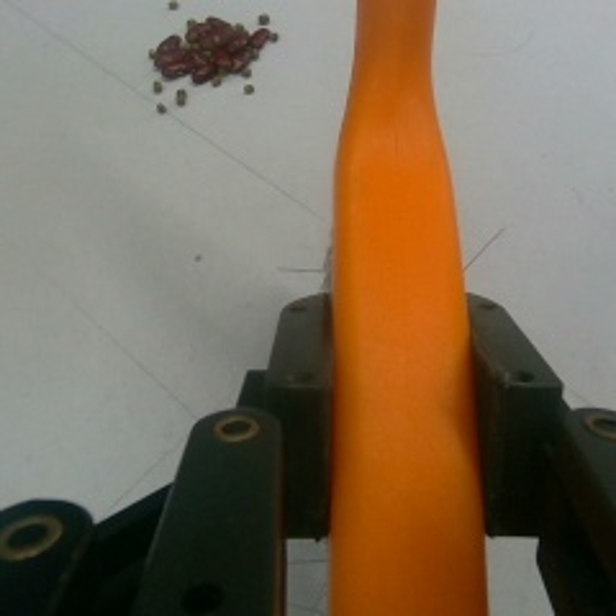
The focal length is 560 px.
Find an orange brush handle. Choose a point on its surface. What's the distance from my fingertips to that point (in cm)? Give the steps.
Where the fingertips would meet: pixel (382, 340), depth ≈ 11.2 cm
Orange brush handle: pixel (409, 558), depth ≈ 7.4 cm
Forward = object depth - fingertip depth = 7.4 - 11.2 = -3.8 cm
Right of the fingertips ≈ 0.1 cm
Down from the fingertips ≈ 2.7 cm
Straight-line distance = sqrt(forward^2 + right^2 + down^2) = sqrt((-3.8)^2 + 0.1^2 + 2.7^2) = 4.7 cm
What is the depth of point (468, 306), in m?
0.100
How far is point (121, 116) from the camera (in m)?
0.259
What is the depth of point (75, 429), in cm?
18.4
